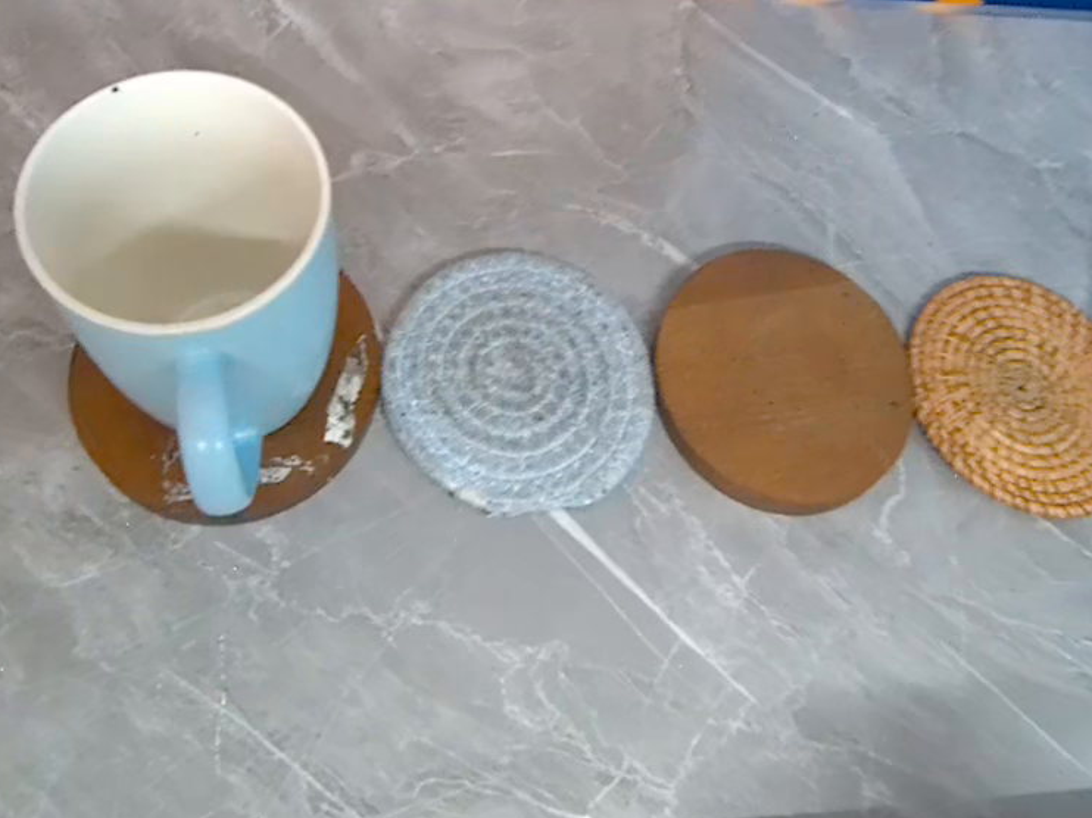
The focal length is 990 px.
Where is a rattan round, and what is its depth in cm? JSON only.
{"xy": [1025, 395], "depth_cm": 42.8}
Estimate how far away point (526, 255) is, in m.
0.418
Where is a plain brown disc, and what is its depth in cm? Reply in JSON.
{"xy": [779, 375], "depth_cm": 40.5}
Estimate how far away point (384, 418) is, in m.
0.381
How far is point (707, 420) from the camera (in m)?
0.390
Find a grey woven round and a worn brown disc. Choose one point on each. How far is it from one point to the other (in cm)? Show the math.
Grey woven round: pixel (514, 383), depth ≈ 38.9 cm
Worn brown disc: pixel (303, 453), depth ≈ 35.8 cm
Gap across the image ≈ 7.6 cm
Depth gap = 38.9 - 35.8 = 3.1 cm
Distance = √(gap across the image² + depth gap²) = √(7.6² + 3.1²) = 8.2 cm
